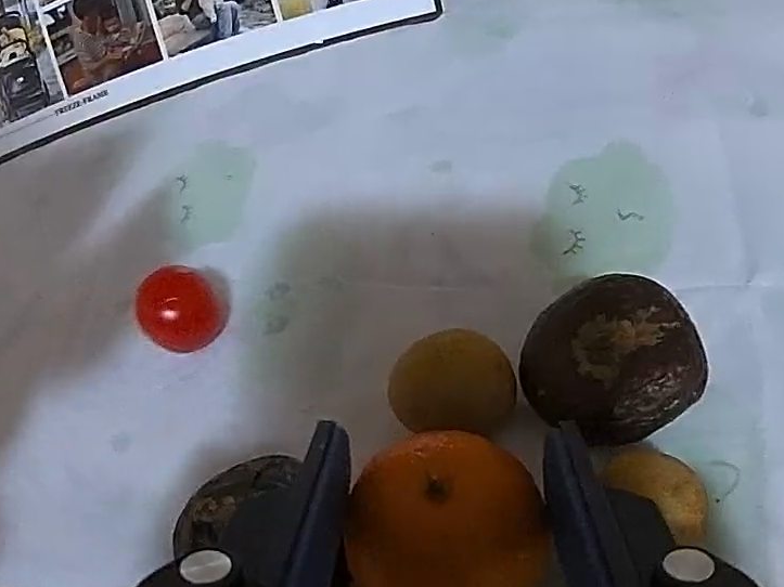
<question>If a sheet slid horizontally across the camera's lens and covered the large dark fruit seen at (613, 360) before the orange seen at (445, 516), which side did it come in from, right or left?</question>
<answer>right</answer>
<question>If the two objects switched spots, which would shift right in the camera's view, the large dark fruit seen at (613, 360) or the yellow-green fruit seen at (450, 379)?</question>
<answer>the yellow-green fruit</answer>
<question>Which direction, right or left in the image, do you nudge the tomato seen at (179, 311) to move it nearer the orange seen at (445, 516)?</question>
<answer>right</answer>
<question>If the yellow-green fruit seen at (450, 379) got shoved away from the tomato seen at (179, 311), would it move to the right from the camera's view?</question>
<answer>yes</answer>
<question>To get the orange seen at (445, 516) sharp after focusing on the tomato seen at (179, 311), would the focus have to move farther out?</question>
<answer>no</answer>
